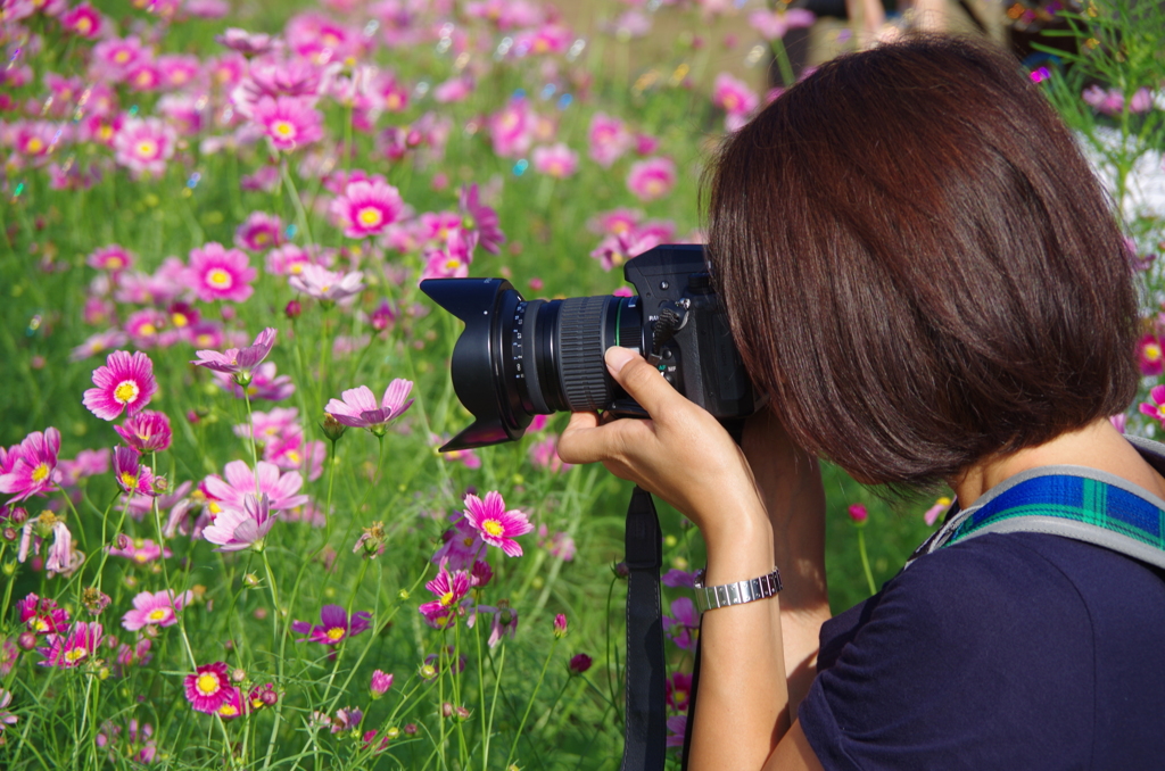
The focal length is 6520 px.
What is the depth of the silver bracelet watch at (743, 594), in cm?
370.0
